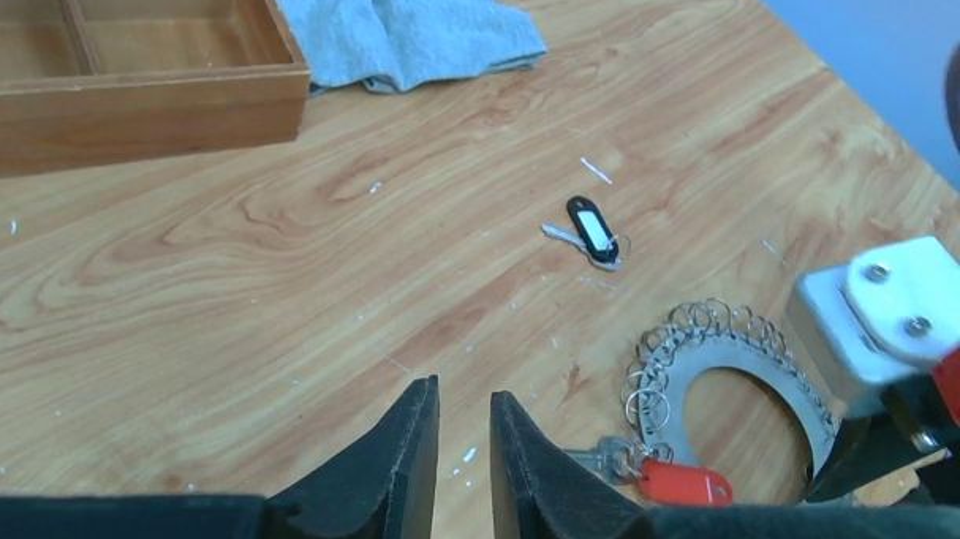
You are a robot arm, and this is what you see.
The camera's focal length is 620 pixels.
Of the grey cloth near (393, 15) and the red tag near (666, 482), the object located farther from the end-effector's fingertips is the grey cloth.
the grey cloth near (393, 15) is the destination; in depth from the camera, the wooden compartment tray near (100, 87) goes farther
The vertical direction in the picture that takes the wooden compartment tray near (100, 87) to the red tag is down.
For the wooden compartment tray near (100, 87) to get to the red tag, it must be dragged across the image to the right.
